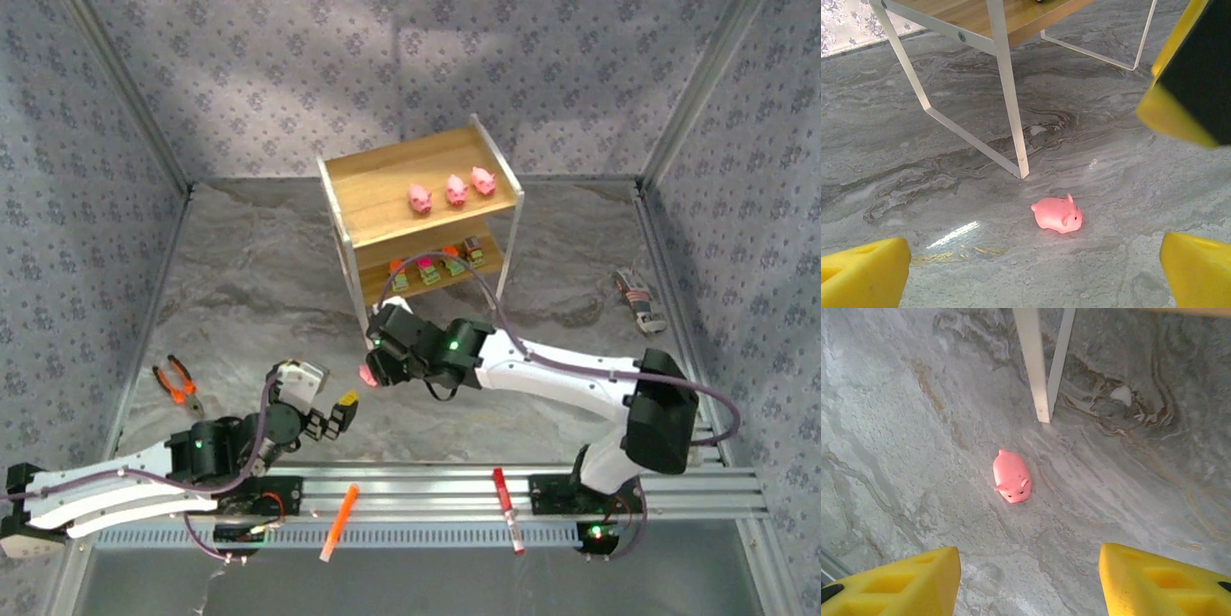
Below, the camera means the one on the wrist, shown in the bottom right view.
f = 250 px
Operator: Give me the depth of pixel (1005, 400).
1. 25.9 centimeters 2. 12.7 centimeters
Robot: 1. 25.9 centimeters
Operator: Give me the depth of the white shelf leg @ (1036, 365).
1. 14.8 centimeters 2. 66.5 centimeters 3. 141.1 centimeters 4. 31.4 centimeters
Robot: 1. 14.8 centimeters
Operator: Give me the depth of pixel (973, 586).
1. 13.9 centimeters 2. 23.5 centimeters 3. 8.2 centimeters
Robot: 2. 23.5 centimeters
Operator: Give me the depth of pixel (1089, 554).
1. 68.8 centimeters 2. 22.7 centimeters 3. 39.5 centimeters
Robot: 2. 22.7 centimeters
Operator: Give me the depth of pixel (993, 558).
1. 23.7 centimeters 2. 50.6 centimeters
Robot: 1. 23.7 centimeters
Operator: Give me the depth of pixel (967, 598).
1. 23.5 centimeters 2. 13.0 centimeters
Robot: 1. 23.5 centimeters
